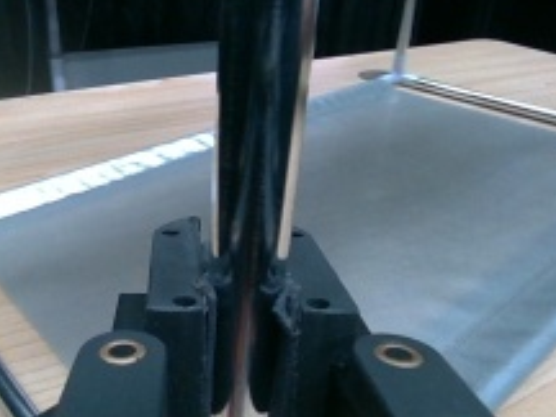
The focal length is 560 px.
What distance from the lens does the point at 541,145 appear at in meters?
0.471

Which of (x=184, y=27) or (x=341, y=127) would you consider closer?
(x=341, y=127)

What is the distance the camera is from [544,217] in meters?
0.365

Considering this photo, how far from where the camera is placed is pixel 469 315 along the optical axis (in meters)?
0.272

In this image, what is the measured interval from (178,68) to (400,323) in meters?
1.665

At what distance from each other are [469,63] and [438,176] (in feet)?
1.073

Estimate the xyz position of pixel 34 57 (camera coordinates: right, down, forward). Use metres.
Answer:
(-0.723, -0.453, 1.585)

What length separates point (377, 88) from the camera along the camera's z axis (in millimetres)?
574

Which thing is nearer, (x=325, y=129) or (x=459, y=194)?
(x=459, y=194)

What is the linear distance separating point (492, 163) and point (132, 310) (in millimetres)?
388

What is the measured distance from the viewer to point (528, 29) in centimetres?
150.4

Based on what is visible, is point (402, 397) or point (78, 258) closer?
point (402, 397)

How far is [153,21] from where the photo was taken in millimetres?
1898

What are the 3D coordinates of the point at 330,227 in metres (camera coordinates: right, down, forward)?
(0.028, 0.011, 0.330)

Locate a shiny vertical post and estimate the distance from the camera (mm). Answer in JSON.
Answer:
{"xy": [258, 119], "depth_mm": 74}

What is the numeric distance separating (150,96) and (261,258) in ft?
1.518

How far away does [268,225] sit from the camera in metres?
0.080

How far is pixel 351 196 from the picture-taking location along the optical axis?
36.7 centimetres
